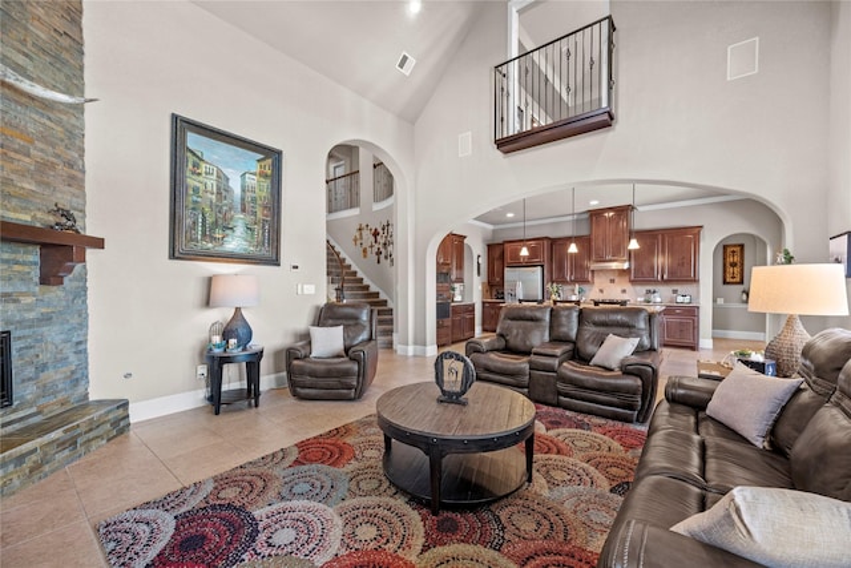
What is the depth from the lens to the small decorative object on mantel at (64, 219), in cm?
271.9
